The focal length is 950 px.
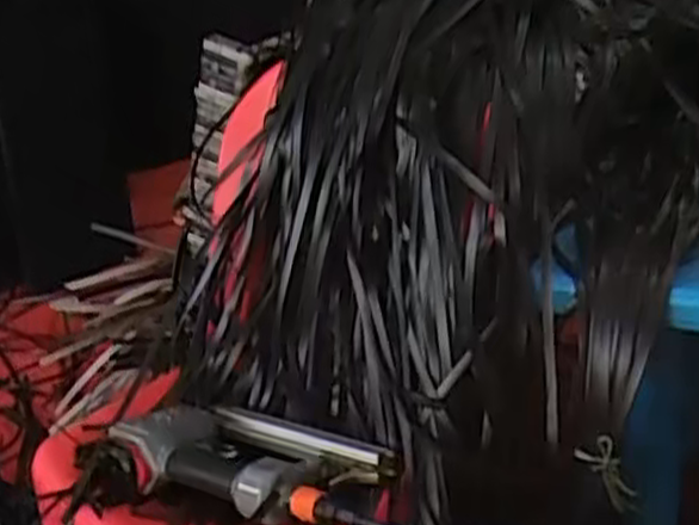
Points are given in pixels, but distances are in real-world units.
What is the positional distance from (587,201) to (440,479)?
33.5cm

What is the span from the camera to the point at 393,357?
0.878 m

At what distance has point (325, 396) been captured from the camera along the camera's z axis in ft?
3.159

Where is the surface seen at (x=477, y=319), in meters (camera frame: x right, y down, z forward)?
(0.112, 0.050, 0.837)

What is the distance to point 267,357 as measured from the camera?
103.4cm

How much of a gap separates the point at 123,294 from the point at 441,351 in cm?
51.8

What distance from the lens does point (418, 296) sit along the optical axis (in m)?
0.859

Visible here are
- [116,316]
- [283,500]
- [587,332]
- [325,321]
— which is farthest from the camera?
[116,316]

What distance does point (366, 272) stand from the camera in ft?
3.004

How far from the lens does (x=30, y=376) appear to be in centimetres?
179.4

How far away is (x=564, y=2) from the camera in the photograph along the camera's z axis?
1025mm

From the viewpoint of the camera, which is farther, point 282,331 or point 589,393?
point 282,331

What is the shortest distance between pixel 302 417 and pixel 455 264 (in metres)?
0.232

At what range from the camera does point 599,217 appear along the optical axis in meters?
0.967

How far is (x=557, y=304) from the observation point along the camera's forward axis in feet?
2.843

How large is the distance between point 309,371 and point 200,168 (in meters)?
0.307

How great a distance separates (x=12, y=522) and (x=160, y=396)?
44.5cm

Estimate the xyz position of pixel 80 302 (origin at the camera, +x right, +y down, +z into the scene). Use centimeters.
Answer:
(-33.5, 5.0, 118.1)

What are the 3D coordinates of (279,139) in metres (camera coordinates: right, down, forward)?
(-0.074, -0.131, 1.009)

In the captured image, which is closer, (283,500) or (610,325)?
(283,500)

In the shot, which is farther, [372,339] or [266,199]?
[266,199]

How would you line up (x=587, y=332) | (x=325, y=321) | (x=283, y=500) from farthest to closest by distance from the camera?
(x=325, y=321) > (x=587, y=332) > (x=283, y=500)

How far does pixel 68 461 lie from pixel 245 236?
29.4cm
